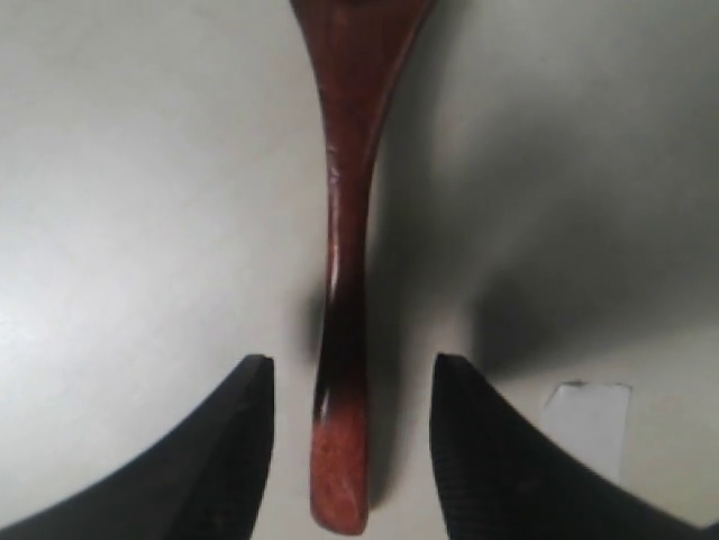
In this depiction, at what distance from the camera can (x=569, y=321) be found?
0.12m

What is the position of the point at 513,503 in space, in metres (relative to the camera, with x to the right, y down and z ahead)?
(0.019, 0.031, 0.067)

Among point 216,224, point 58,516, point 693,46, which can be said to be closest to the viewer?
point 58,516

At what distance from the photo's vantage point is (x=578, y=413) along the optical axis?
0.438ft

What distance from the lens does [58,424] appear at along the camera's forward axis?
15.3 cm

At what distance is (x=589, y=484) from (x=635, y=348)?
63 millimetres

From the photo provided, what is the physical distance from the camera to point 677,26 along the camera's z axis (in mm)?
100

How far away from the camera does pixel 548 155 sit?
0.11 metres

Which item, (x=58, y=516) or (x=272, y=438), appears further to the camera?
(x=272, y=438)

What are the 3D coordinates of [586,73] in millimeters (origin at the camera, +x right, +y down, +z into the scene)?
(43, -32, 105)

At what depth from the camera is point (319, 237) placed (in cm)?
12.3

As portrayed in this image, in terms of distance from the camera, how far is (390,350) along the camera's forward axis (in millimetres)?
132

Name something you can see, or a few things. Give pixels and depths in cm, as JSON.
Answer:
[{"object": "small white label", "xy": [586, 422], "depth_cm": 13.4}, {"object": "reddish-brown wooden spoon", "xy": [343, 225], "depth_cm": 10.9}]

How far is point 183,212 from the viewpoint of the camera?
0.12 m

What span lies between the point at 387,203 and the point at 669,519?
74 mm

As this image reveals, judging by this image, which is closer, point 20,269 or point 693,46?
point 693,46

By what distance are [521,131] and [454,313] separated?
43mm

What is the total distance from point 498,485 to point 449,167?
0.205ft
